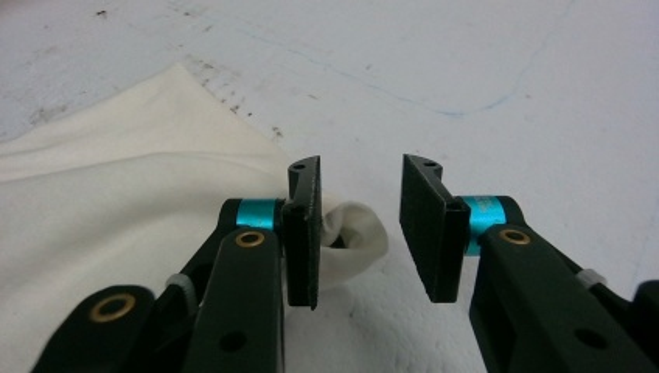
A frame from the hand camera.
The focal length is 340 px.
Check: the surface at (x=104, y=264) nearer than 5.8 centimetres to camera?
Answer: no
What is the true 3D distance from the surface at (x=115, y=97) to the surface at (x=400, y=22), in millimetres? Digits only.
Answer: 183
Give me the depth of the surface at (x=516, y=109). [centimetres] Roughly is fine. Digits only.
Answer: 17
